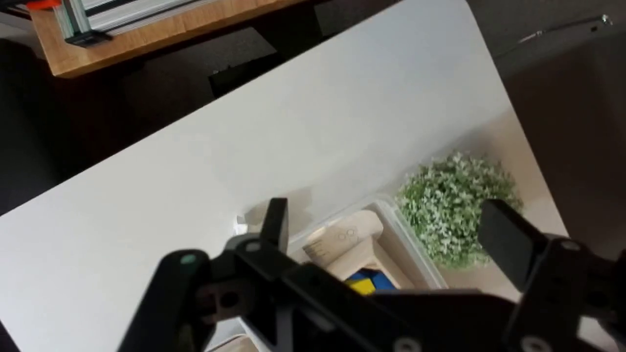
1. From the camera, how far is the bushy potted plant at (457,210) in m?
0.320 m.
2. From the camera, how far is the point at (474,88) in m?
0.426 m.
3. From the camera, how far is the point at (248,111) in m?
0.455 m.
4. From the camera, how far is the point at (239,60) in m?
1.143 m.
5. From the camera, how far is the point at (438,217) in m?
0.327 m.
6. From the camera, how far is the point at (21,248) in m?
0.512 m.
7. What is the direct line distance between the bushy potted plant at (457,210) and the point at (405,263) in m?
0.161 m.
